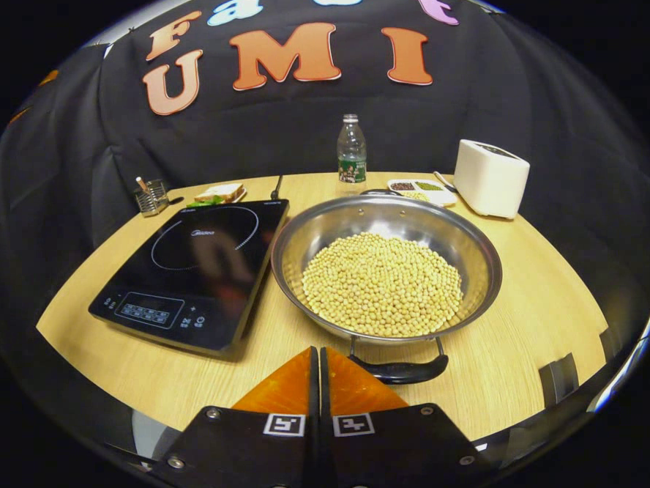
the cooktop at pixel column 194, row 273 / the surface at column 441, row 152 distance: 885 millimeters
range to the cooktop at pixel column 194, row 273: 249 millimeters
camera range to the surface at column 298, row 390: 92 millimeters
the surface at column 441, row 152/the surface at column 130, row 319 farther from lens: the surface at column 441, row 152
